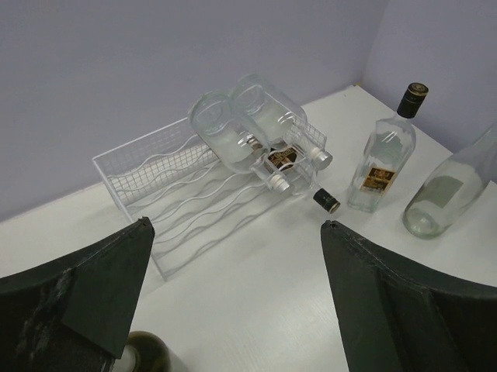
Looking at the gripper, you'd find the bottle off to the right in this shot.
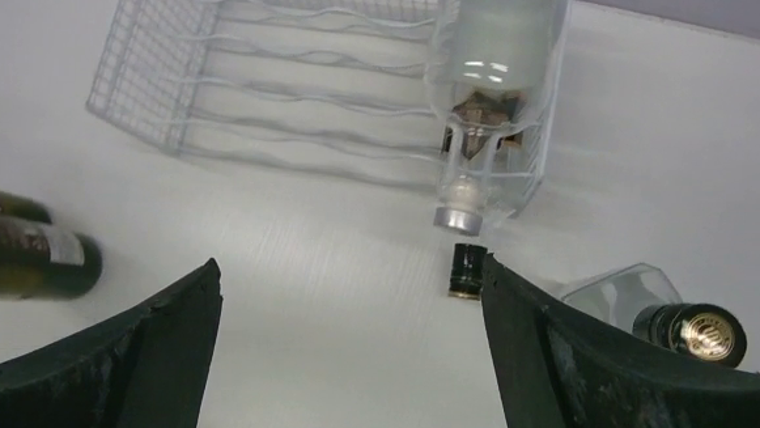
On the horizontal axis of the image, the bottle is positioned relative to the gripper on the left.
